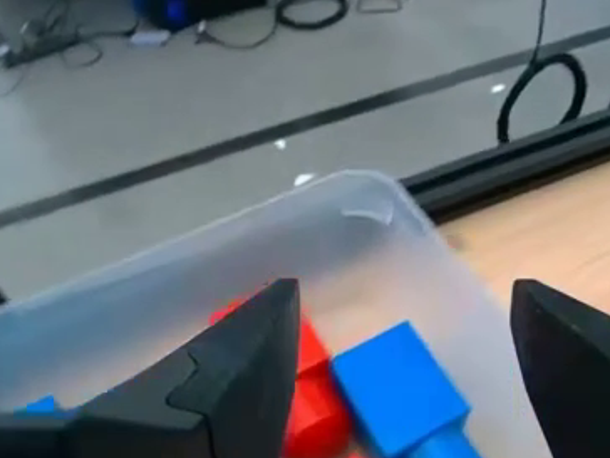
Q: gripper pushed 200 mm where it points... still short of the tray seen at (x=366, y=212)?
Options: Yes | No
A: No
Q: gripper pushed 70 mm where it points... still short of the blue block seen at (x=398, y=388)?
Options: No | Yes
A: No
Q: How far vertically does the blue block seen at (x=398, y=388) sit from the gripper's forward line, in the gripper's own frame?
Options: up by 54 mm | down by 54 mm
A: down by 54 mm
Q: Compute the lateral displacement of the tray seen at (x=366, y=212) from the center of the fingertips.
A: left by 6 mm
